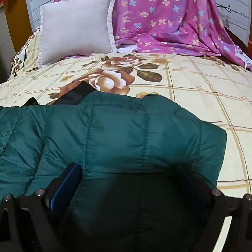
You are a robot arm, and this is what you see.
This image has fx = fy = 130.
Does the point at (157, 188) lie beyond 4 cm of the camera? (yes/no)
yes
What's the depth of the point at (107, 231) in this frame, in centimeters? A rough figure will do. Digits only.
7
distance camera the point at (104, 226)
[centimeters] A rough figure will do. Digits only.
8
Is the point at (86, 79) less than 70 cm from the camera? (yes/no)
yes
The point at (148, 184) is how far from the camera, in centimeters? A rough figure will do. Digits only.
11
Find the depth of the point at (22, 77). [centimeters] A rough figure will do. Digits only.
47
